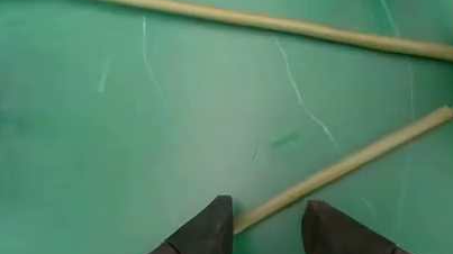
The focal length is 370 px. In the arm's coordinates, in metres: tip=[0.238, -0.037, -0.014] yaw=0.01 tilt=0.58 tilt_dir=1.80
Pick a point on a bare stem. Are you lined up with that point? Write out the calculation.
Bare stem: at (345, 165)
Spot straight below the gripper: (269, 215)
Error right in the image: about 0.023 m
Error up in the image: about 0.015 m
Image right, in the arm's axes = (cos(yaw), sin(yaw)) = (cos(0.01), sin(0.01)) = (1.000, 0.010)
Image up, in the arm's axes = (-sin(yaw), cos(yaw)) = (-0.010, 1.000)
Move = error right * image right + error up * image up = 0.023 * (1.000, 0.010) + 0.015 * (-0.010, 1.000) = (0.023, 0.015) m
New position = tip + move = (0.238, -0.037) + (0.023, 0.015) = (0.261, -0.022) m
Length of the move = sqrt(0.023^2 + 0.015^2) = 0.027 m
Lined up (within 0.02 m)? 0.027 >= 0.02, so no
